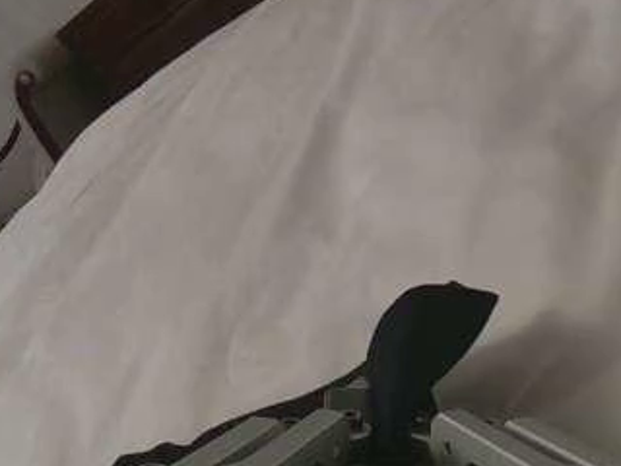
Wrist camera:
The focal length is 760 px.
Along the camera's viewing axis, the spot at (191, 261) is 459 mm out.
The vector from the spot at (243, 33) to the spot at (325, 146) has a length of 702 mm.
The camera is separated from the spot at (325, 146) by 453 mm.
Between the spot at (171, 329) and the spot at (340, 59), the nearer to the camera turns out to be the spot at (171, 329).
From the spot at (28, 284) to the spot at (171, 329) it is 329 mm.
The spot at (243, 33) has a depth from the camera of 1105 mm.
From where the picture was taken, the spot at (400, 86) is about 435 mm away.
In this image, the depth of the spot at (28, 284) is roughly 685 mm.
